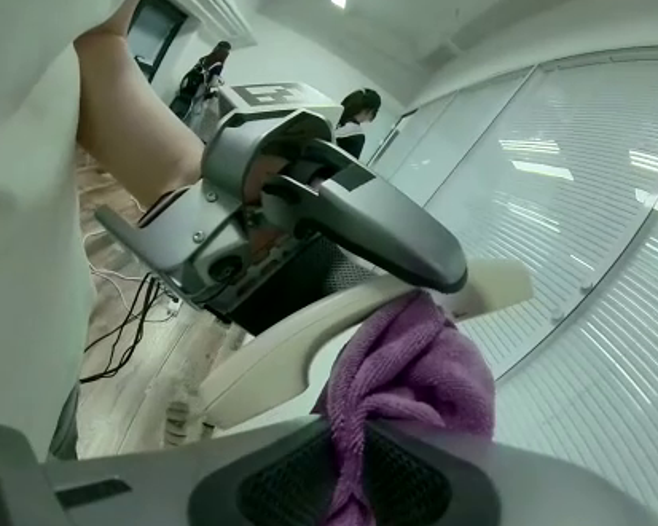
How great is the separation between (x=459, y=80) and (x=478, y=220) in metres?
2.380

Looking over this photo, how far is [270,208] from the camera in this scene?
133mm

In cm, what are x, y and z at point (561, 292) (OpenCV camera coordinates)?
(61.6, 6.3, 47.6)

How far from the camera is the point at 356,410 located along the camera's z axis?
3.55 inches

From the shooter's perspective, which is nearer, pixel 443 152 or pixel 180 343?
pixel 180 343

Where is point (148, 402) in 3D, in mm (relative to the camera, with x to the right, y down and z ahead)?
(-673, 491, 687)

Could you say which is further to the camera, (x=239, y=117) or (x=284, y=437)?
(x=239, y=117)

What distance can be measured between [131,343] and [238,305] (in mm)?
1100

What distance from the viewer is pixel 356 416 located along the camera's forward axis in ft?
0.292

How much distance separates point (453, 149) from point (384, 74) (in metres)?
3.006

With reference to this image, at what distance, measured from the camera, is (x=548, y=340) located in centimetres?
45.1

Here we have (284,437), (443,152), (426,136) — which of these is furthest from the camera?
(426,136)

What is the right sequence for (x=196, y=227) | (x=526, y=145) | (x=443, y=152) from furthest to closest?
(x=443, y=152), (x=526, y=145), (x=196, y=227)

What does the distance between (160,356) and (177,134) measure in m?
1.065

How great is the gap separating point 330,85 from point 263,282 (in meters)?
4.317

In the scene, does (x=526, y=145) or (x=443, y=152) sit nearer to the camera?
(x=526, y=145)

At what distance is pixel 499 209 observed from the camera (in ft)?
2.813

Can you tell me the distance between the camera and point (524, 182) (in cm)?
79.0

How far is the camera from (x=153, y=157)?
140mm

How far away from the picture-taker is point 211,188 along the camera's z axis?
11.7cm

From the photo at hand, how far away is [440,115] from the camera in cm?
218.3

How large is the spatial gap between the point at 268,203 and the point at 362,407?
11.3 cm

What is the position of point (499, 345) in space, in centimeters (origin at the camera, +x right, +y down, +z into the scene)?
(48.9, 22.8, 57.0)
